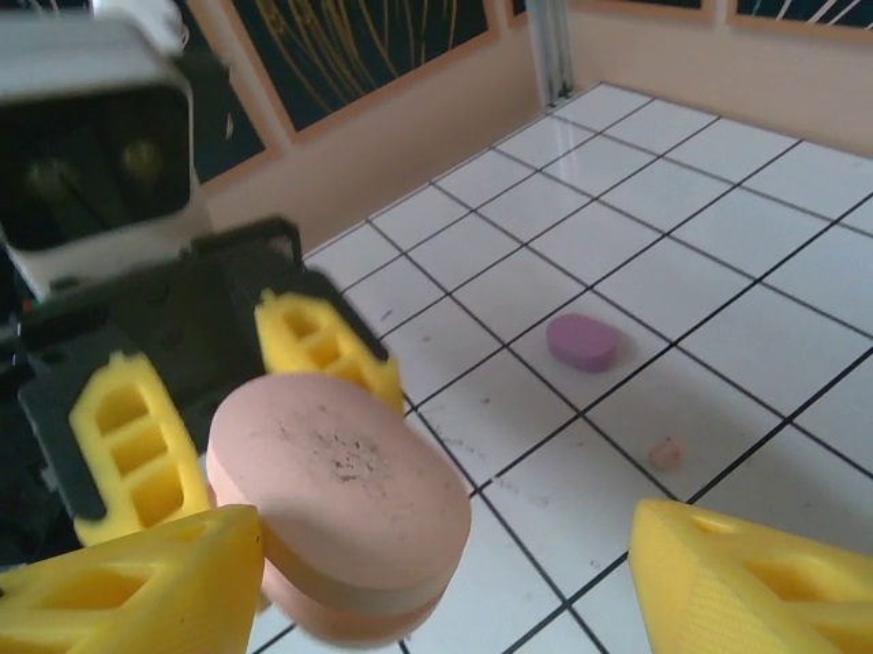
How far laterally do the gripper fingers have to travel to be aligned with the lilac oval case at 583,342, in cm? right: 11.6
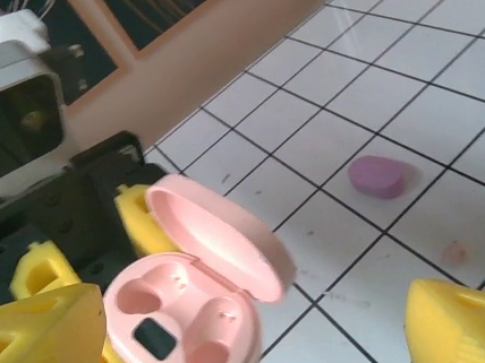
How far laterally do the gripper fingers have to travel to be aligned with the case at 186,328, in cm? left: 2.1
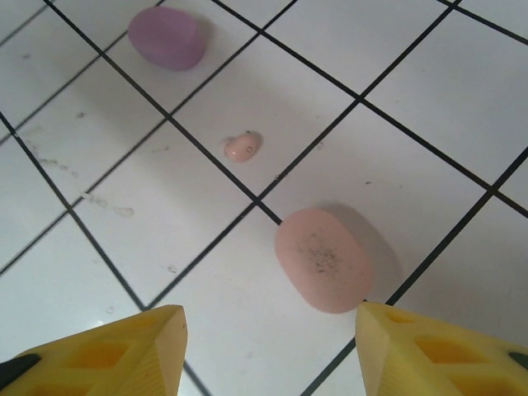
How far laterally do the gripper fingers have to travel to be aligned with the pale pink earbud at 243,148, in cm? left: 1.6
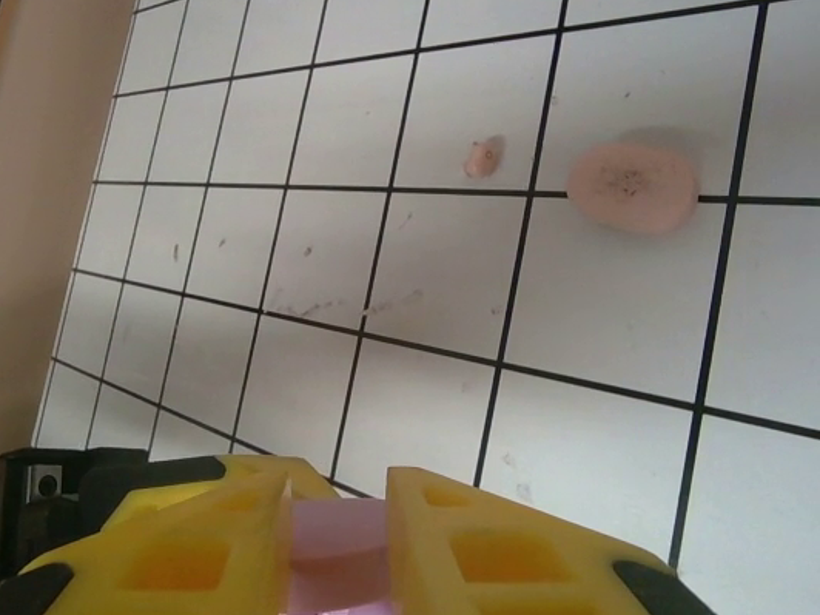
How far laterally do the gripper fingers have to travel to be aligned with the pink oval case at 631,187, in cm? right: 14.4
